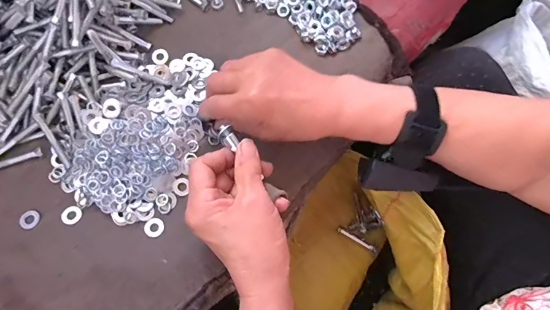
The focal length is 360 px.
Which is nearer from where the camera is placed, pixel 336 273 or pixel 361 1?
pixel 361 1

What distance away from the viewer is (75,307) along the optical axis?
0.967ft

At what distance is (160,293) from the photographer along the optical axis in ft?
1.008

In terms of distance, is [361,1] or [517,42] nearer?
[361,1]

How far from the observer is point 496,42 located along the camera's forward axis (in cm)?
51.2

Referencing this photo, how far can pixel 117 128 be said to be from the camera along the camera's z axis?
1.105 ft

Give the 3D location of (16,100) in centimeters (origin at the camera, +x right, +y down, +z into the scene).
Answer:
(-24.4, -5.2, 33.7)

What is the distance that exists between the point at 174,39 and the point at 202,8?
0.049m

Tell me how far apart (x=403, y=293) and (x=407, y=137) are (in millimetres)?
227

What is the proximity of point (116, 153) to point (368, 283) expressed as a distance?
0.494 metres

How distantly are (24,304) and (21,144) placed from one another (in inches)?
5.73

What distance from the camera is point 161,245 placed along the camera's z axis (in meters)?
0.321

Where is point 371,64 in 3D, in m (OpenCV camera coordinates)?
(0.105, -0.098, 0.393)

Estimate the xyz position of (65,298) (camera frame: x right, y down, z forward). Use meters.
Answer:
(-0.175, 0.119, 0.297)

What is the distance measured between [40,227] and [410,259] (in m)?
0.379

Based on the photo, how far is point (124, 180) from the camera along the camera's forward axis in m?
0.326

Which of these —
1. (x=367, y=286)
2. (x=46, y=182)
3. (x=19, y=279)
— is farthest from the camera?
(x=367, y=286)

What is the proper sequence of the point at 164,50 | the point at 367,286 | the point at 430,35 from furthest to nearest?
the point at 367,286, the point at 430,35, the point at 164,50

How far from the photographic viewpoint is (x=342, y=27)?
15.30 inches

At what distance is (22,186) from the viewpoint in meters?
0.330

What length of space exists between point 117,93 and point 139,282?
7.22 inches

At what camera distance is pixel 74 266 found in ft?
1.012

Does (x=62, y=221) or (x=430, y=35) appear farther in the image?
(x=430, y=35)
